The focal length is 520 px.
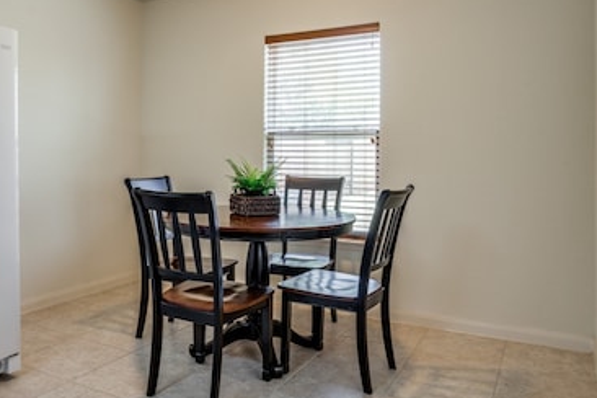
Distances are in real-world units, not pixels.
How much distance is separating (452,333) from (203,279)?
1.92 metres

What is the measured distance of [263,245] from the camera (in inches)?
115

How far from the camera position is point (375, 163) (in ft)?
12.5

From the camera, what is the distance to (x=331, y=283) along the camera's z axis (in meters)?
2.83

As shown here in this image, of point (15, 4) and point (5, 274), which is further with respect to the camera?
point (15, 4)

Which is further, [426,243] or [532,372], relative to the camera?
[426,243]

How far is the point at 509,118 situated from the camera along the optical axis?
338 cm

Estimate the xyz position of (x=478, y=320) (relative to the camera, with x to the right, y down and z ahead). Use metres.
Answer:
(1.11, 0.75, 3.56)

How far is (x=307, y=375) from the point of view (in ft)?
9.13

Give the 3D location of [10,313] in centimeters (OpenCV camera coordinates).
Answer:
(-144, 57, 250)

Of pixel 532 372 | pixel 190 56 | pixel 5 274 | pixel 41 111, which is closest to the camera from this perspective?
pixel 5 274

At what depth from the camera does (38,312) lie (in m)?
3.58

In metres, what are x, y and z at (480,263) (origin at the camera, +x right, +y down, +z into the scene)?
(1.13, 0.39, 3.54)

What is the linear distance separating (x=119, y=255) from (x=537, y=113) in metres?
3.29

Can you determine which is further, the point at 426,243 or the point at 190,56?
the point at 190,56

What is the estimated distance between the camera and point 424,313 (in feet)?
12.1

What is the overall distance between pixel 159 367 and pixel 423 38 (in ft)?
8.55

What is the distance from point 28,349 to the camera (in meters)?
2.94

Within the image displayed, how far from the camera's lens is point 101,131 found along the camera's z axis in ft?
13.6

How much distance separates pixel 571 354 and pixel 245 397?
1932 millimetres

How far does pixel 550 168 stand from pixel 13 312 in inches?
122

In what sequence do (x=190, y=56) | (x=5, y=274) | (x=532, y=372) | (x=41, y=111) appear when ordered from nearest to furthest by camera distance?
(x=5, y=274), (x=532, y=372), (x=41, y=111), (x=190, y=56)

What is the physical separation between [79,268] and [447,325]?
8.88 ft
